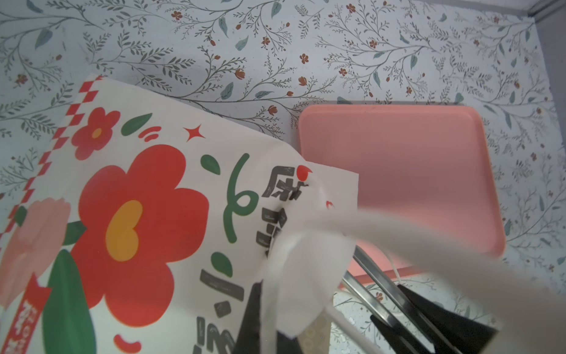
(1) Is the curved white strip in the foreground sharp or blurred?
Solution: It is blurred, as it looks out of focus or in motion.
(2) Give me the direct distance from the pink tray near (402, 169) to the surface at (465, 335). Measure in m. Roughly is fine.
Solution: approx. 0.28 m
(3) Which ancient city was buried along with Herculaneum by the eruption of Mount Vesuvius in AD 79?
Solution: Pompeii
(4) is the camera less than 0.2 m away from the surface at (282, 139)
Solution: no
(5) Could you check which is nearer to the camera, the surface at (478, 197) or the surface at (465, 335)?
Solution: the surface at (465, 335)
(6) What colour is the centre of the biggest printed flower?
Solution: Yellow-orange
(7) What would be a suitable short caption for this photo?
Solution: Floral-printed item beside a tray
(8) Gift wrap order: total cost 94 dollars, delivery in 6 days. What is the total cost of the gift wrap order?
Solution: 94 dollars
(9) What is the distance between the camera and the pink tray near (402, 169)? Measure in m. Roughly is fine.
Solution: approx. 0.38 m
